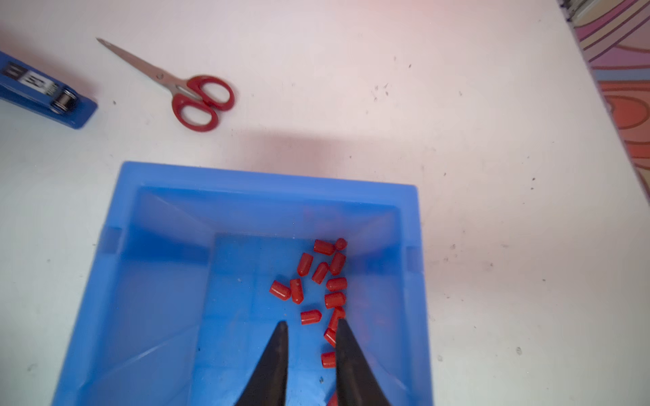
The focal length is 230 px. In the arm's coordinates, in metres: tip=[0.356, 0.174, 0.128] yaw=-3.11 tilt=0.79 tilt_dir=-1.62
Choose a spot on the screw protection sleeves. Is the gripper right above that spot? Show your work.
Screw protection sleeves: pixel (336, 300)
Going straight down, the gripper lands at: (303, 306)
Offset right in the picture: about 0.028 m
Offset up in the picture: about 0.005 m
Picture right, in the arm's axes = (cos(yaw), sin(yaw)) = (cos(-3.11), sin(-3.11)) = (-1.000, -0.032)
Picture up, in the arm's axes = (-sin(yaw), cos(yaw)) = (0.032, -1.000)
Move = offset right * picture right + offset up * picture up = 0.028 * (-1.000, -0.032) + 0.005 * (0.032, -1.000) = (-0.028, -0.006) m
Goal = tip + move = (0.356, 0.174) + (-0.028, -0.006) = (0.328, 0.168) m
Distance to move = sqrt((-0.028)^2 + (-0.006)^2) = 0.029 m
Lined up (within 0.02 m)? 0.029 >= 0.02, so no
